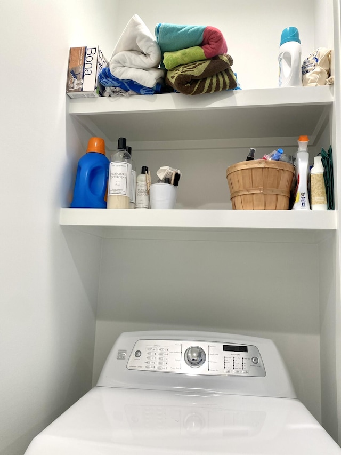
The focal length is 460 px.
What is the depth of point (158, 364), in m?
1.716
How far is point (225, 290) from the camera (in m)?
2.031
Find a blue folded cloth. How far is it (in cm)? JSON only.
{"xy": [126, 84], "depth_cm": 175.9}
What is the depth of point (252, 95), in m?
1.696
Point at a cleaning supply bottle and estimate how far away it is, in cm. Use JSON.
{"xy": [301, 175], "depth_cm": 167.8}
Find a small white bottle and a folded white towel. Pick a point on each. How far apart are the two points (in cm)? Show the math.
Small white bottle: at (119, 177), depth ≈ 175.0 cm
Folded white towel: at (137, 55), depth ≈ 171.2 cm
Offset in the image plane ≈ 45.3 cm
Depth offset = 175.0 - 171.2 = 3.8 cm
Total distance = √(offset in the image plane² + depth offset²) = √(45.3² + 3.8²) = 45.5 cm
